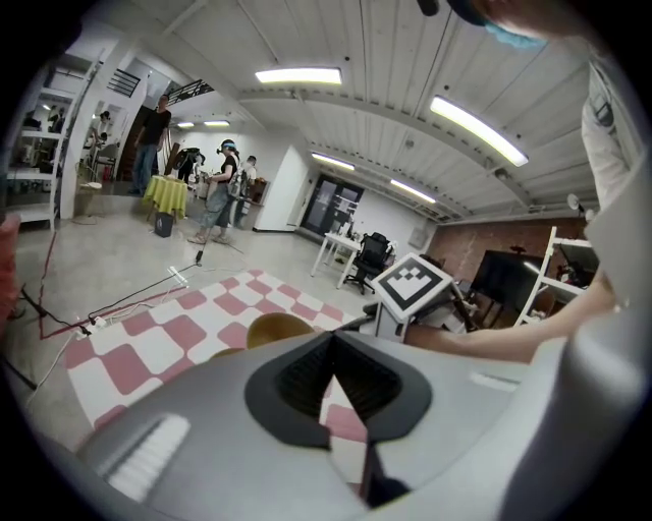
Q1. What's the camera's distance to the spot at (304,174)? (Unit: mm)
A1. Around 4366 mm.

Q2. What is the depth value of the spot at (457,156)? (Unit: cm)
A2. The camera is 180.7 cm from the spot at (457,156).

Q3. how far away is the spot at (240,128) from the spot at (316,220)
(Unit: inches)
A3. About 145.8 in, straight-line.

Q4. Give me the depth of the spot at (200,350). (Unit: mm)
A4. Its depth is about 205 mm.

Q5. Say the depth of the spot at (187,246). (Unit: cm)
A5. I'd say 163.3 cm.

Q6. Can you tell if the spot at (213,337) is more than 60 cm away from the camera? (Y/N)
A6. N

